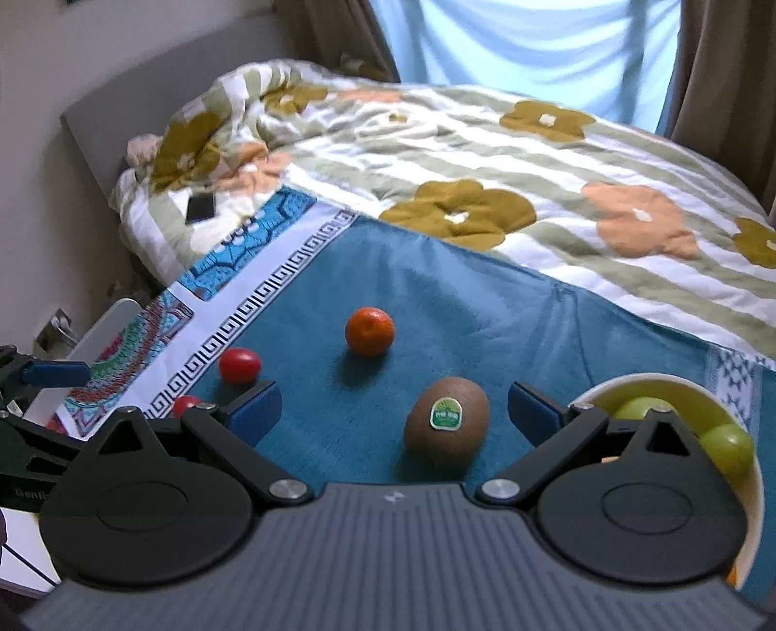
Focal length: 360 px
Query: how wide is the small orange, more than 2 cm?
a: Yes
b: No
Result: a
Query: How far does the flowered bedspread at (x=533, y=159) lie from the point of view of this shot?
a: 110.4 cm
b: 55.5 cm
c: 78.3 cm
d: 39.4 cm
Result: c
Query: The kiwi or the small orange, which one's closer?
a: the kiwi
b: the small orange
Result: a
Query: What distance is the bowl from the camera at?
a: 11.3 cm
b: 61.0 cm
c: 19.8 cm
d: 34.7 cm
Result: c
